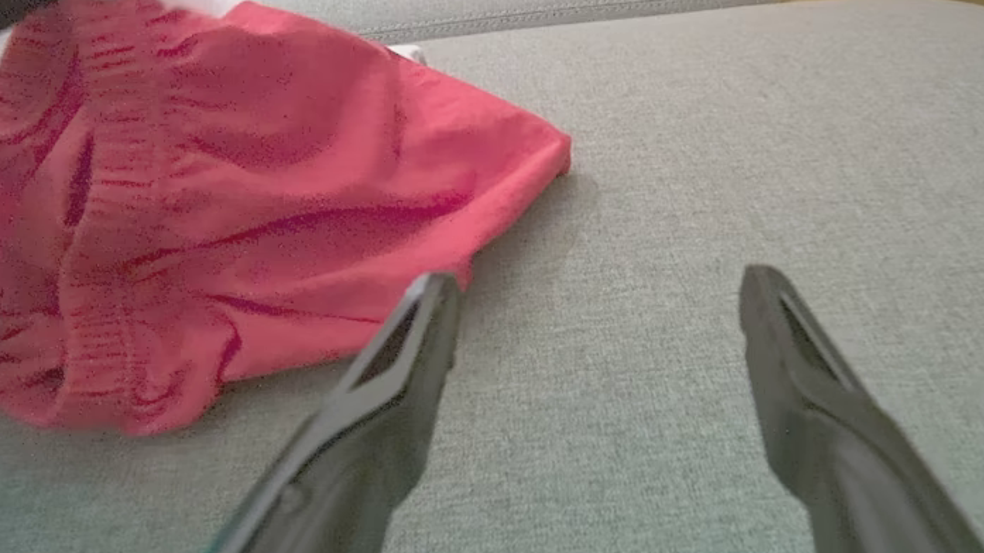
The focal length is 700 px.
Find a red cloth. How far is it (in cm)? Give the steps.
Location: (126, 240)
Edges: (112, 425), (258, 4)
Apparent span = sqrt((258 - 112)**2 + (425 - 4)**2) = 446 px
Real span ~ 12.9 cm
Depth = focal length * real span / apparent span = 700 * 12.9 / 446 = 20.2 cm
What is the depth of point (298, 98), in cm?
21.3
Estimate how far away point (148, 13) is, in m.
0.19
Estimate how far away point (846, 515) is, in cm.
7.0
